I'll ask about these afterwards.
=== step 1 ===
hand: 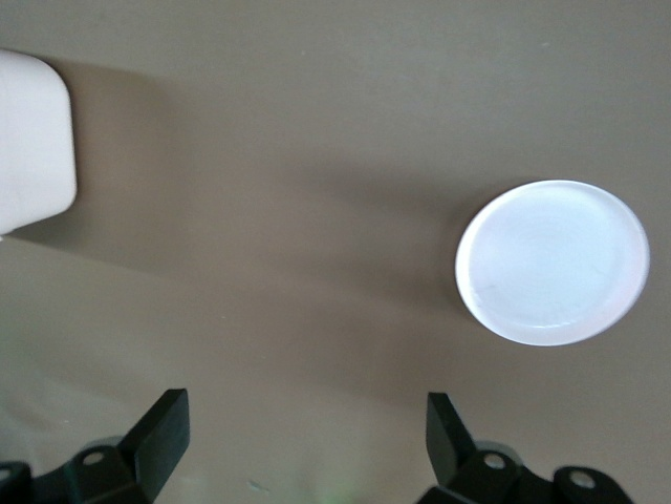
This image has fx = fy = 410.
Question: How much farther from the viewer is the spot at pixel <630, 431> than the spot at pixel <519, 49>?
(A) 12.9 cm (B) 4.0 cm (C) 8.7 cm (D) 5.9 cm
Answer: (C)

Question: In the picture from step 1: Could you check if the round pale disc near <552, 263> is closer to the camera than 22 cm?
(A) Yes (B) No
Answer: (B)

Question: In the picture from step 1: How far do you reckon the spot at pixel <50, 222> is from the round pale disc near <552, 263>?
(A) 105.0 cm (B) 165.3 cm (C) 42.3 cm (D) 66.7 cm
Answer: (D)

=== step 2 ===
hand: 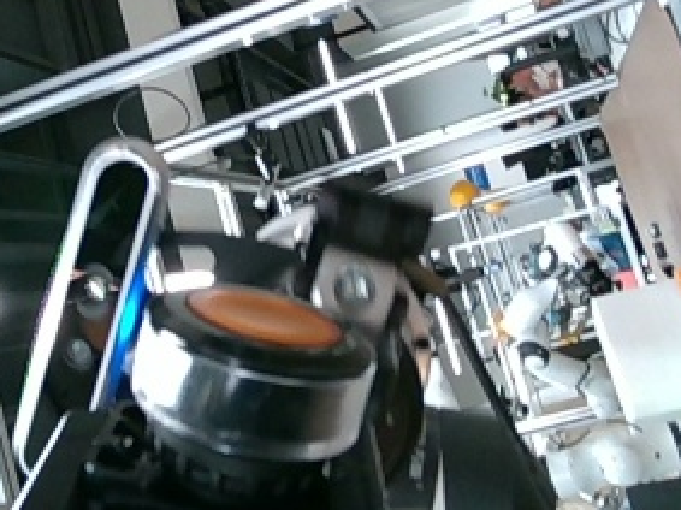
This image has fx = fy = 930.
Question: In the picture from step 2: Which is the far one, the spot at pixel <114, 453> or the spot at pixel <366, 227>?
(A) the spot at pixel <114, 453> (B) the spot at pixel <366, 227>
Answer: (B)

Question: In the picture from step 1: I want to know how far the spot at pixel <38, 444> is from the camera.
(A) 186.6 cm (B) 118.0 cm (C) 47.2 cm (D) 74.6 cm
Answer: (D)

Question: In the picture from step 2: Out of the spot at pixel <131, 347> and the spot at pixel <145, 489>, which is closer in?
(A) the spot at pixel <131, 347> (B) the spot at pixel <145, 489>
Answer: (B)

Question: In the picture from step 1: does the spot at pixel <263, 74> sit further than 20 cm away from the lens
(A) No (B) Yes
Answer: (B)

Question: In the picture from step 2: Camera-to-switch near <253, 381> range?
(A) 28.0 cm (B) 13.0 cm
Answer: (B)

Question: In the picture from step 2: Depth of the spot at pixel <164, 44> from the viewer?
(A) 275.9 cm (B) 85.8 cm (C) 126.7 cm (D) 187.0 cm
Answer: (C)

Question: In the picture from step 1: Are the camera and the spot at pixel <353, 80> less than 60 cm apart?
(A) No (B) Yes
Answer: (B)

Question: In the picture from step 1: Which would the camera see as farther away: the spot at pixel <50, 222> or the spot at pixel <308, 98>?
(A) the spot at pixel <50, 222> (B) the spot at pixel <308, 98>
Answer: (A)

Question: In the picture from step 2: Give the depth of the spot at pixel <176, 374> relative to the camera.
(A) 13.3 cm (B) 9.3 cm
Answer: (A)

